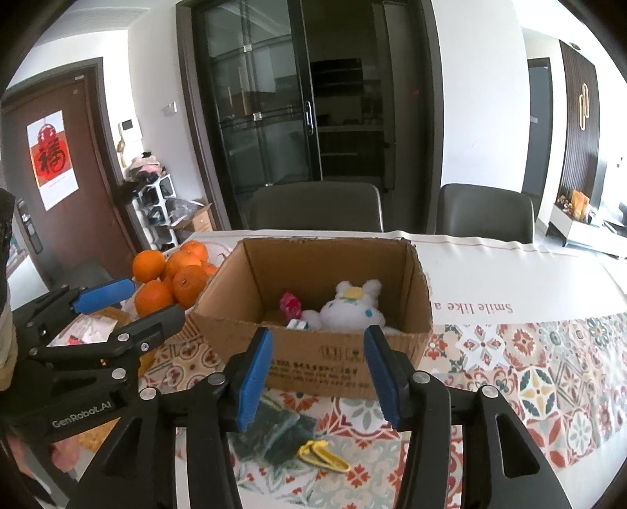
Q1. Estimate how far pixel (124,154) lies from pixel (269,435) in the physical scene. Measure in cm. Answer in a sentence.
A1. The distance separating pixel (269,435) and pixel (124,154) is roughly 202.4 centimetres.

Q2. Is it more than 350 centimetres from the camera to pixel (295,177)? (Y/N)
A2. N

Q3. what is distance of pixel (182,317) to the camera
Measure in cm. Answer in a sentence.
A3. Along the camera's viewing axis, pixel (182,317) is 13.1 centimetres out.

Q4. Is pixel (461,234) or is pixel (124,154) the farther one from the camera? Answer in a sentence.
A4. Comparing pixel (461,234) with pixel (124,154), the object at greater depth is pixel (124,154).

Q5. Would you say pixel (269,435) lies more than 10 centimetres from where the camera is? (Y/N)
A5. Y

